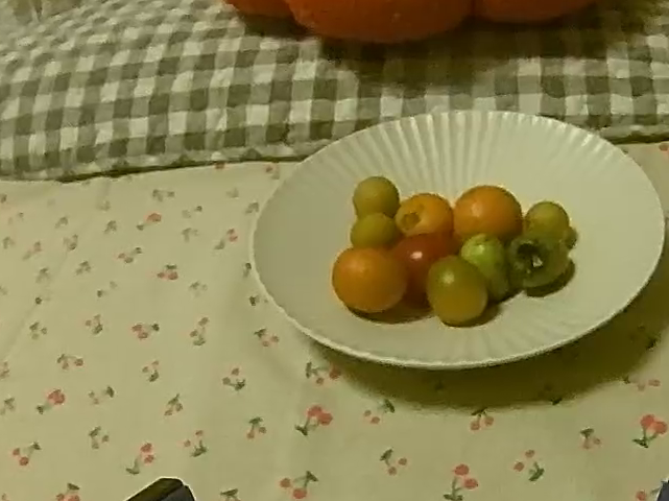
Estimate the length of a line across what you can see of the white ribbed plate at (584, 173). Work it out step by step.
Physical span ≈ 21.3 cm
Edges: (251, 262), (665, 219)
Span in pixels = √((665 − 251)² + (262 − 219)²) = 416 px
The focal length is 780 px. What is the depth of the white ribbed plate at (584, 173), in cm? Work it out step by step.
Depth = focal length × physical span ÷ span in pixels = 780 × 21.3 ÷ 416 = 39.9 cm
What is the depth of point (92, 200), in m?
0.531
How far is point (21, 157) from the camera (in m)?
0.549
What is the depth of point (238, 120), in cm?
52.7
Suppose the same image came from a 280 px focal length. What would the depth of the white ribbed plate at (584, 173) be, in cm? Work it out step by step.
Depth = focal length × physical span ÷ span in pixels = 280 × 21.3 ÷ 416 = 14.3 cm
